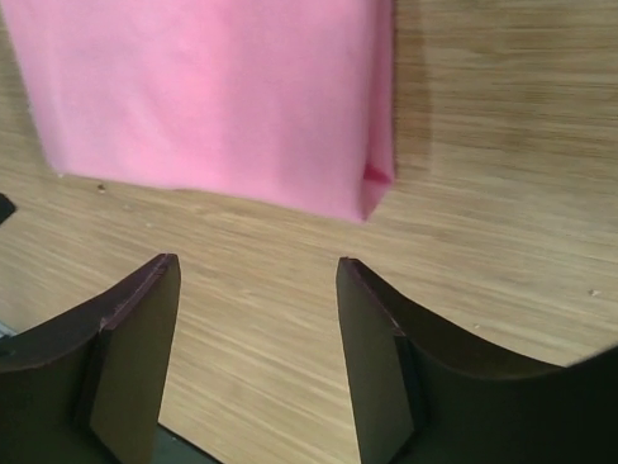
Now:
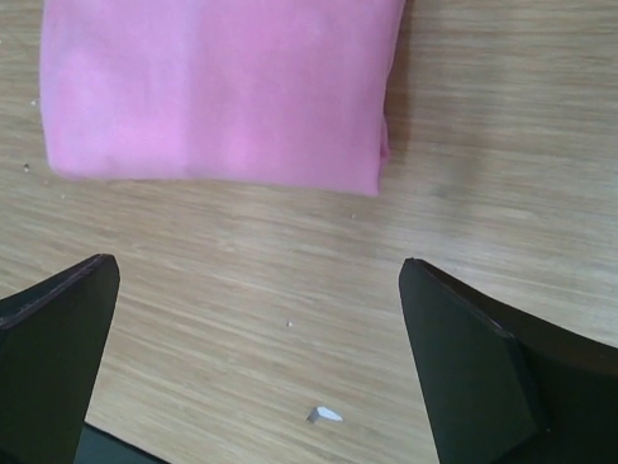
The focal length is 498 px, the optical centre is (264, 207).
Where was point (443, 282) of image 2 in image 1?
on the gripper
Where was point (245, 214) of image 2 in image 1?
[401, 270]
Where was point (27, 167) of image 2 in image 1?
[102, 189]
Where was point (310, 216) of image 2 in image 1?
[515, 284]
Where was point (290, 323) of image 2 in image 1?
hidden
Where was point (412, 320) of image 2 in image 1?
on the gripper
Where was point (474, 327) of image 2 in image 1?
on the gripper
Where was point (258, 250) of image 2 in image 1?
hidden
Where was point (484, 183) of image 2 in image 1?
out of view
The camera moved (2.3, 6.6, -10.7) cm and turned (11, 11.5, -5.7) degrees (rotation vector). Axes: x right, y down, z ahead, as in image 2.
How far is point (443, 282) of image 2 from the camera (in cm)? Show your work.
Same point in image 1: it moves with the camera, so can't triangulate
Depth ≈ 11.9 cm
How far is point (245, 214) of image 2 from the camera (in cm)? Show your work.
Same point in image 1: (401, 270)
Lens distortion: small
Corrected for the turn = (401, 270) rotated by (-11, -11.5, 5.7) degrees = (290, 376)
Disparity in y = 376 - 214 = 162 px
Pixels from centre = 376 - 207 = 169 px
Depth = (focal length · move down - pixels from centre · move ahead) / disparity = (498 · 6.6 - 169 · (-10.7)) / 162 = (3286.8 - (-1808.3)) / 162 = 5095.1 / 162 = 31.5 cm
